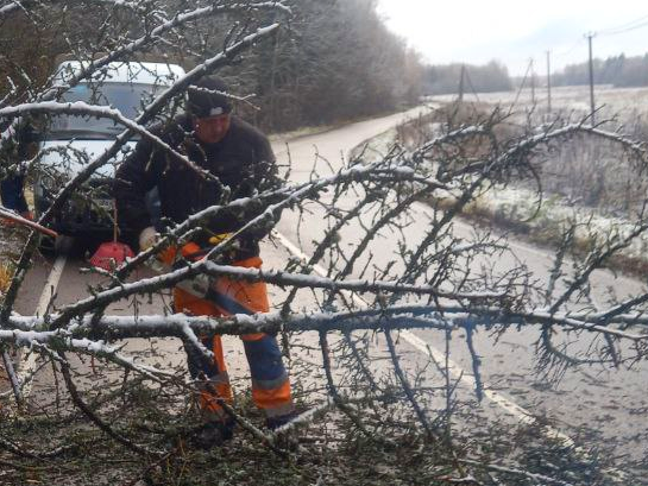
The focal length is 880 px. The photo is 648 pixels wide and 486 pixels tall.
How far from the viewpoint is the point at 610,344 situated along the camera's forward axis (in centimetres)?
393

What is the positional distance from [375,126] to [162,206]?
143 feet

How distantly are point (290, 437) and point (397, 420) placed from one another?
727 millimetres

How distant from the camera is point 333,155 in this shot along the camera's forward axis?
25535mm

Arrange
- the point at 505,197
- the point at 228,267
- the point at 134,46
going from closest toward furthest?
the point at 228,267 → the point at 134,46 → the point at 505,197

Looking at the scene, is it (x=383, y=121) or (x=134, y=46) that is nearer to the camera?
(x=134, y=46)

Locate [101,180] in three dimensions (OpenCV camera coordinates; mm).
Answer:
(-1065, -302, 4175)

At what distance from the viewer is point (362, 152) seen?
3.96 m

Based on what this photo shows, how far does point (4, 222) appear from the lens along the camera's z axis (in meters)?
3.68

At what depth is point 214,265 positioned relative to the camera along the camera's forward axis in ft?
10.9

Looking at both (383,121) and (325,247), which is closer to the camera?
(325,247)

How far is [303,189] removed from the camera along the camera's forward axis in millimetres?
3546

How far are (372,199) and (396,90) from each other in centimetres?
5938

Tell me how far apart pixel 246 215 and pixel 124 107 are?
23.0 ft

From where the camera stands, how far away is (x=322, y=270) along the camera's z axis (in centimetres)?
1155

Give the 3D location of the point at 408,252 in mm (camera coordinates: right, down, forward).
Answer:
(369, 42, 3930)

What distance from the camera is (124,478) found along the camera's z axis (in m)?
4.29

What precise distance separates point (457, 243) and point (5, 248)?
922 cm

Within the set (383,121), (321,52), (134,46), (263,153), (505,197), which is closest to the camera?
(134,46)

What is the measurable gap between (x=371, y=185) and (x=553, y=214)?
36.3 feet

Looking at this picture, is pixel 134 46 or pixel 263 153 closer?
pixel 134 46

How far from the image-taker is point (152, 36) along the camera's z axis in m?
3.91

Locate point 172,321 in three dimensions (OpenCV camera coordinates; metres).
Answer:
(-0.54, 0.28, 3.13)
